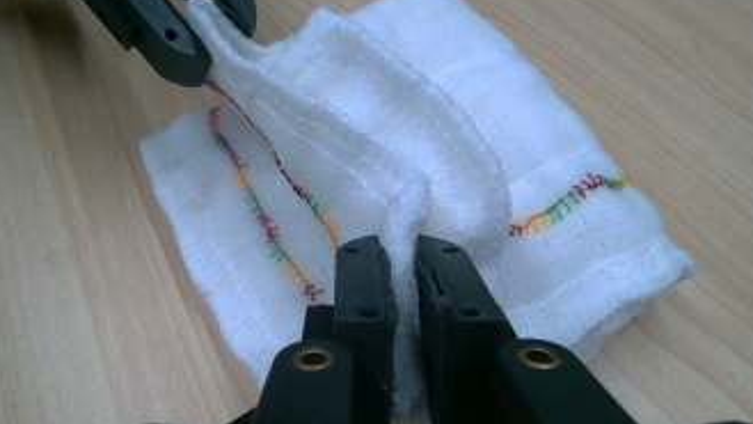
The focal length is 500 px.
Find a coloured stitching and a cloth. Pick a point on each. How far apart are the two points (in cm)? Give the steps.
Coloured stitching: pixel (536, 223), depth ≈ 12.0 cm
Cloth: pixel (387, 131), depth ≈ 11.4 cm
Difference across the image ≈ 4.2 cm
Depth difference = 12.0 - 11.4 = 0.6 cm
Straight-line distance = sqrt(difference across the image^2 + depth difference^2) = sqrt(4.2^2 + 0.6^2) = 4.2 cm
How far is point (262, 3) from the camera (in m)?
0.24
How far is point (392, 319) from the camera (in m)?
0.08
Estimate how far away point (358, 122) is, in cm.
11.8
